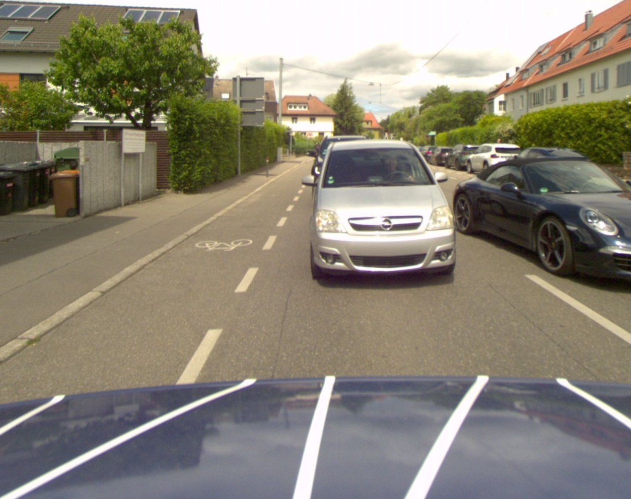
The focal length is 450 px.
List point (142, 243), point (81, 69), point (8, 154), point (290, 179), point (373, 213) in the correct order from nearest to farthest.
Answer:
point (373, 213) → point (142, 243) → point (8, 154) → point (81, 69) → point (290, 179)

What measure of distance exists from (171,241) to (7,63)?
23009mm

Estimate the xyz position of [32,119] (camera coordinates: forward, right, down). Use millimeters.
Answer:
(19004, -12129, -5563)

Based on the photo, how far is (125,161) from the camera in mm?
11491

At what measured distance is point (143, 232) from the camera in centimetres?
904

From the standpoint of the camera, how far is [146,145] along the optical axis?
45.7 ft

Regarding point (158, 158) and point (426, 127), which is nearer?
point (158, 158)

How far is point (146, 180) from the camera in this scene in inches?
502

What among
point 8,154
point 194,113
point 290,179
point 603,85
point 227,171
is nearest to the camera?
point 8,154

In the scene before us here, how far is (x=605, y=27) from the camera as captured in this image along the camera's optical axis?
1358 inches

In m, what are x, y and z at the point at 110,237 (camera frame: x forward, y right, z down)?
(8.65, -3.80, -0.28)

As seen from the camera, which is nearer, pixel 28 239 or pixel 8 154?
pixel 28 239

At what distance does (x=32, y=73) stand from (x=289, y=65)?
66.9ft

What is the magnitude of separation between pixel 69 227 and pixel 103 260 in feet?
10.0

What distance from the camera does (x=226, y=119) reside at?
1591cm

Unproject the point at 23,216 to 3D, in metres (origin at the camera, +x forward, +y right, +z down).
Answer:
(10.51, -6.60, -0.81)

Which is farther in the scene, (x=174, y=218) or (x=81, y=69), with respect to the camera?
(x=81, y=69)

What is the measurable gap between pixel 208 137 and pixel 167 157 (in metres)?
1.52

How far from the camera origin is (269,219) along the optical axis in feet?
34.4

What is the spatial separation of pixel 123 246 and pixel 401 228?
5.25 m

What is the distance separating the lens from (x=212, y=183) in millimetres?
16416

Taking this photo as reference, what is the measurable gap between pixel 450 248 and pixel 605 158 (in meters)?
17.7

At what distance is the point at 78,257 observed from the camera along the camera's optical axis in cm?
716
